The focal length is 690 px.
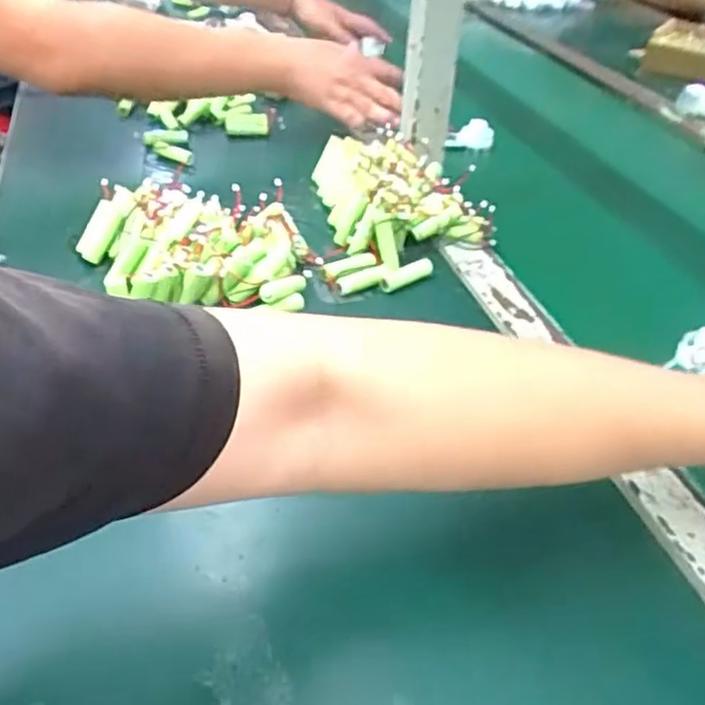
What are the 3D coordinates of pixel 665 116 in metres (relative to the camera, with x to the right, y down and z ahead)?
(0.455, -0.342, 1.004)

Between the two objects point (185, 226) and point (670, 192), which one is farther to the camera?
point (670, 192)

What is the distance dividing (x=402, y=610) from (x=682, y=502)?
0.618ft

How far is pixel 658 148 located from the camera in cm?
98.8

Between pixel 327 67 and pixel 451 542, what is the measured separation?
587 mm

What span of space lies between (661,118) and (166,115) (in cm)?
70.0

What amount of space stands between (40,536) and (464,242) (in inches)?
19.28

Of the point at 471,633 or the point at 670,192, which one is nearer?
the point at 471,633

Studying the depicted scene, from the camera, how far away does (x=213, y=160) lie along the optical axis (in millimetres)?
810

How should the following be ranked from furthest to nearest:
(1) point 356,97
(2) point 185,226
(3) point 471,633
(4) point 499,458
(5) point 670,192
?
(5) point 670,192, (1) point 356,97, (2) point 185,226, (3) point 471,633, (4) point 499,458

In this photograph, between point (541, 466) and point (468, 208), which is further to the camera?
point (468, 208)

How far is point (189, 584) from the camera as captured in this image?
14.31 inches

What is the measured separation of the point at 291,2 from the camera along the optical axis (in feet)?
3.651

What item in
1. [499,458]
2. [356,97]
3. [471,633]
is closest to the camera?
[499,458]

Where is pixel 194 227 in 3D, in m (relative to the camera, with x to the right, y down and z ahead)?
(-0.126, -0.099, 0.549)

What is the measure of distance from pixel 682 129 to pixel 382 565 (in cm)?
85.5

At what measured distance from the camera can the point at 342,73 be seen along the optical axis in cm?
79.2

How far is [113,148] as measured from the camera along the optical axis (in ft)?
2.530

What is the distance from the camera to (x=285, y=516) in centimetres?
40.9

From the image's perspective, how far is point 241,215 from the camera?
0.609m

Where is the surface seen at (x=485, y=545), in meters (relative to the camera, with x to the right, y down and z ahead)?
(0.079, 0.114, 0.409)

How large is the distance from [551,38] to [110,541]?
1642mm

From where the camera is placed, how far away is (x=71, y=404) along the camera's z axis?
8.59 inches
